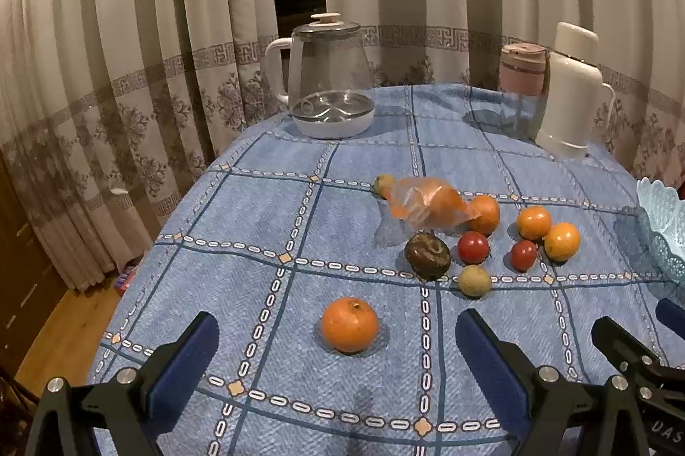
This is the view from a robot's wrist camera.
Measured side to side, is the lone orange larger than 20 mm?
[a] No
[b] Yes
b
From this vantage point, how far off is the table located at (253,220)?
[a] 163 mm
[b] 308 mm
b
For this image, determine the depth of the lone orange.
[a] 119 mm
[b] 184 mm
b
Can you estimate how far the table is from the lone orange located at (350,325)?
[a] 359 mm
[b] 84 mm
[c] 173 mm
c
